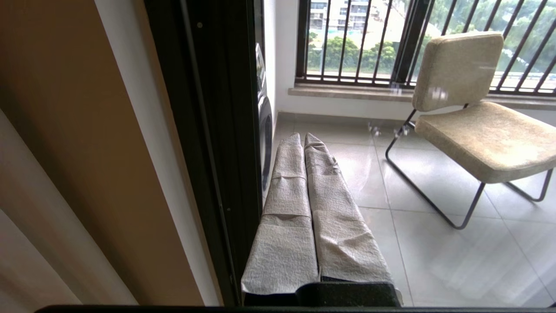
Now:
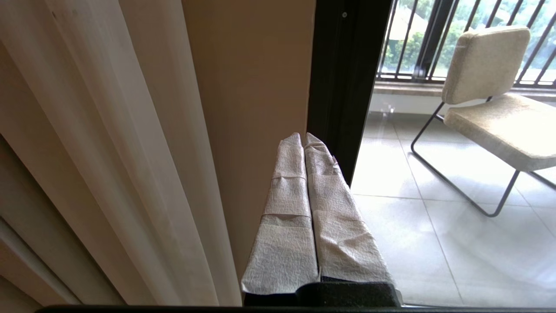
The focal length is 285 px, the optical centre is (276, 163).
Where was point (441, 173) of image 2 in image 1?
[413, 182]
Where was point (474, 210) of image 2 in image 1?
[442, 221]
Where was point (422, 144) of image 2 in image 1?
[397, 151]
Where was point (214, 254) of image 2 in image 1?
[81, 278]
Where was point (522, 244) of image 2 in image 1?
[487, 259]
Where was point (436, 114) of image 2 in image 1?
[408, 122]
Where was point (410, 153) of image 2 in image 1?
[384, 160]
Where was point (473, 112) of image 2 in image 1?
[444, 120]
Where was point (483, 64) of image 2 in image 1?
[454, 70]
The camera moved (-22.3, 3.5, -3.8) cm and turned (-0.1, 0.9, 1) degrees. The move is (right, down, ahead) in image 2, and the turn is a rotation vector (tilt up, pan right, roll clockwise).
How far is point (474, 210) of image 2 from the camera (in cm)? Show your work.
Same point in image 1: (442, 221)
Lens distortion: small
Without the rotation = (442, 221) rotated by (0.1, -0.9, -1) degrees = (437, 217)
Disparity in x = 437 - 474 = -37 px
Pixels from centre = 437 - 276 = 161 px
Depth = (focal length * move right - pixels from centre * move ahead) / disparity = (285 * (-22.3) - 161 * (-3.8)) / (-37) = (-6355.5 - (-611.8)) / (-37) = -5743.7 / (-37) = 155.2 cm
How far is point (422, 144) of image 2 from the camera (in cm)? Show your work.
Same point in image 1: (397, 151)
Lens distortion: small
Without the rotation = (397, 151) rotated by (0.1, -0.9, -1) degrees = (392, 149)
Disparity in x = 392 - 422 = -30 px
Pixels from centre = 392 - 276 = 116 px
Depth = (focal length * move right - pixels from centre * move ahead) / disparity = (285 * (-22.3) - 116 * (-3.8)) / (-30) = (-6355.5 - (-440.8)) / (-30) = -5914.7 / (-30) = 197.2 cm
